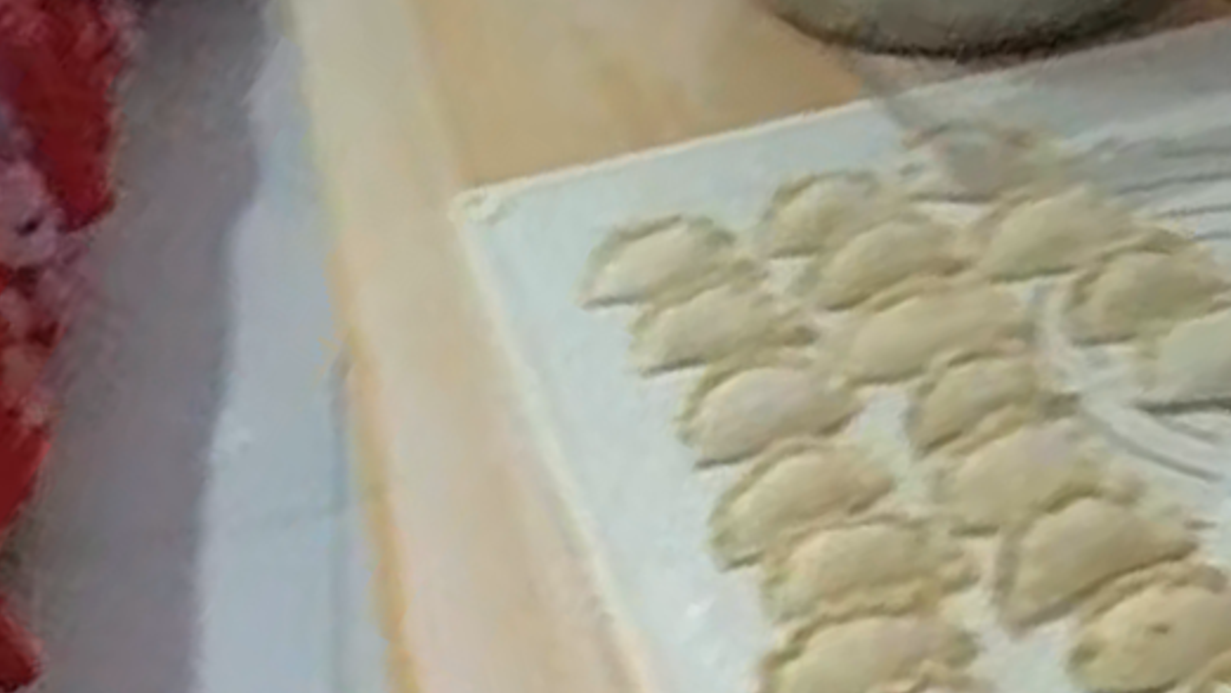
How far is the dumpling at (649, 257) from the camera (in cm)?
66.1
